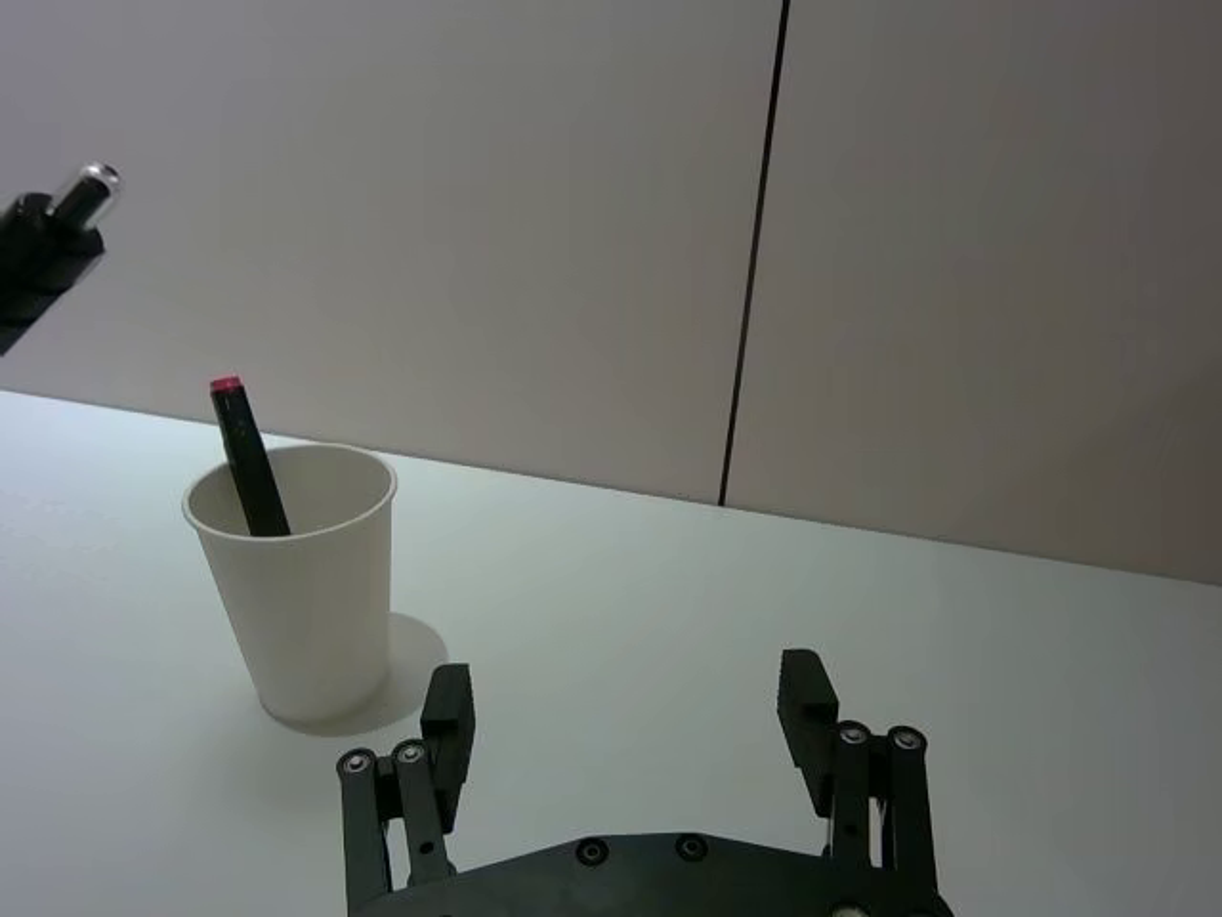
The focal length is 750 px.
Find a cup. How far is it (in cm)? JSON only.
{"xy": [302, 593], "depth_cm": 31.6}
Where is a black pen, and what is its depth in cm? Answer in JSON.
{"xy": [243, 444], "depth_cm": 33.0}
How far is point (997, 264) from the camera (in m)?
0.440
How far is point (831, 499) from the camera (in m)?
0.543
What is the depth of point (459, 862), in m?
0.309
